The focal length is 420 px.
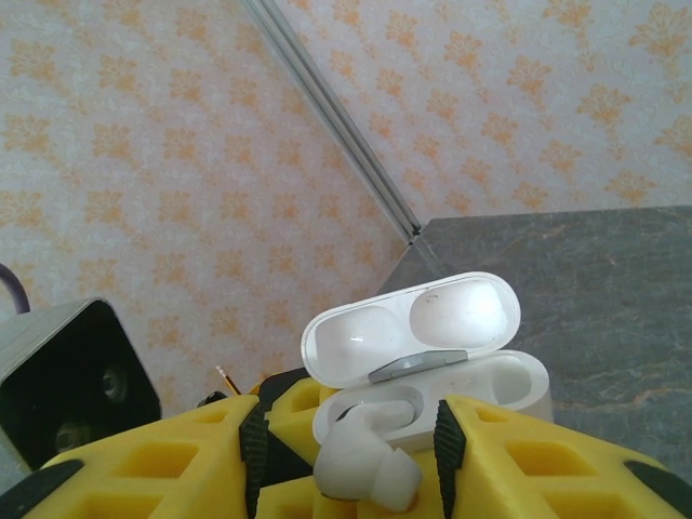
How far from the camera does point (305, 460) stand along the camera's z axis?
4.82 inches

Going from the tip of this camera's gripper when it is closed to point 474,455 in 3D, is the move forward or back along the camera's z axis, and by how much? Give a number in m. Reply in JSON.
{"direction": "back", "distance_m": 0.025}

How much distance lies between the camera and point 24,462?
7.4 centimetres

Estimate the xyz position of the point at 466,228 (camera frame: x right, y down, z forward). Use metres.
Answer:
(0.211, -0.049, 0.766)

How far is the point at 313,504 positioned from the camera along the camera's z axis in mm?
100

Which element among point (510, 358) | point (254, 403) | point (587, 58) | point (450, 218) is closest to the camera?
point (254, 403)

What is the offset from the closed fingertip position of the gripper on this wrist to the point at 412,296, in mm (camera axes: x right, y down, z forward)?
(17, -24, 22)

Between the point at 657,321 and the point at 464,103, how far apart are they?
1.240ft

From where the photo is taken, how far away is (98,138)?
1.894 ft

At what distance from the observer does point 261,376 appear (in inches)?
28.82

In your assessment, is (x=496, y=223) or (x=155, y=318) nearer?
(x=155, y=318)

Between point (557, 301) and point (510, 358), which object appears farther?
point (557, 301)

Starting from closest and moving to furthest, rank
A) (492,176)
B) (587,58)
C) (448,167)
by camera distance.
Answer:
(587,58) < (492,176) < (448,167)

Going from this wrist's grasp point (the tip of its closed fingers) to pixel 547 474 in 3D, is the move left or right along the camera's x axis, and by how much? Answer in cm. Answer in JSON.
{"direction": "right", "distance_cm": 3.3}

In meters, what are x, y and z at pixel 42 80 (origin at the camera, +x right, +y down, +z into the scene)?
(-0.395, -0.225, 0.538)

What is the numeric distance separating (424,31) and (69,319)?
60.1cm

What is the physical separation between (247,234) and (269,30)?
13.63 inches

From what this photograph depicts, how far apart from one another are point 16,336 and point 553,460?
4.27 inches

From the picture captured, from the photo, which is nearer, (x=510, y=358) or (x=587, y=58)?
(x=510, y=358)

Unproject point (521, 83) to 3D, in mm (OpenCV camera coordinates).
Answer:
(222, -223, 544)

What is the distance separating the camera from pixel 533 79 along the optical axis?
53.1 cm

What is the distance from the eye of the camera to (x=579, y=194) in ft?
2.004

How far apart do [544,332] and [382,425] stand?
18.61 inches

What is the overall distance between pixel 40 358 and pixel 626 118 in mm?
595

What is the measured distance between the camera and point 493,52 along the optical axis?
53.6 centimetres

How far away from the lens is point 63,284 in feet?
1.826

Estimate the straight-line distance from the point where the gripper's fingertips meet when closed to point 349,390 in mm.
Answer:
21
